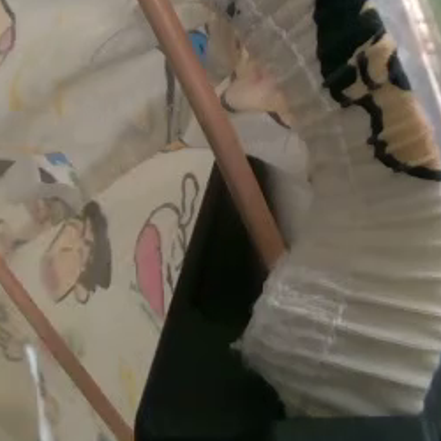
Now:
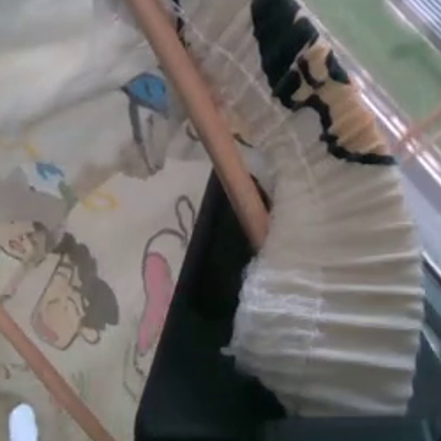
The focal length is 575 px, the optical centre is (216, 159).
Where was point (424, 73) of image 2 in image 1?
out of view
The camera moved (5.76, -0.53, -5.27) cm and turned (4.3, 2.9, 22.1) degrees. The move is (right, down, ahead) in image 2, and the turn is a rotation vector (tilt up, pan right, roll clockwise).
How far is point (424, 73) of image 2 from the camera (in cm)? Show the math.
In image 1: out of view, so can't triangulate
Depth by eye ≈ 127.7 cm
